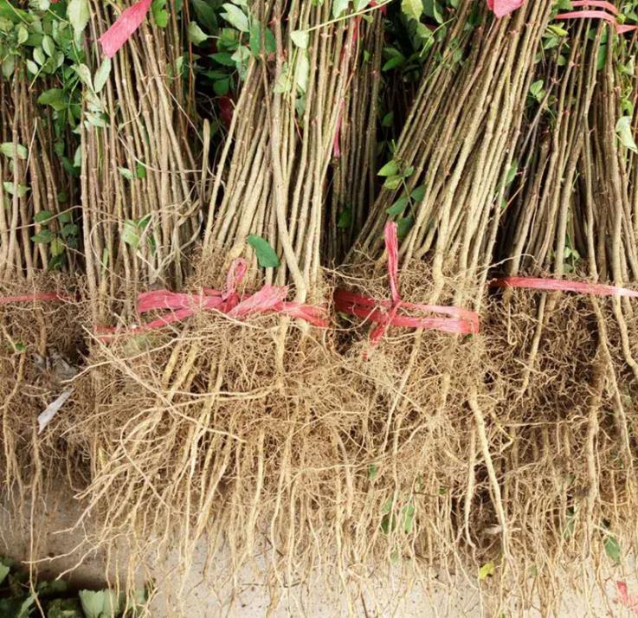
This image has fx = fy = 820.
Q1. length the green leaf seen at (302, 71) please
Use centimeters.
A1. 4.2

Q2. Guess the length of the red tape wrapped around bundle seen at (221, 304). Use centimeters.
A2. 22.1

